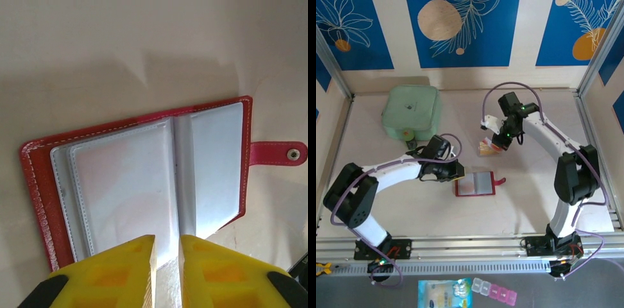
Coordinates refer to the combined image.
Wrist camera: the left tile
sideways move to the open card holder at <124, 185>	0.02 metres left
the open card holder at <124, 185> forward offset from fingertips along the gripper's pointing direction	0.04 metres
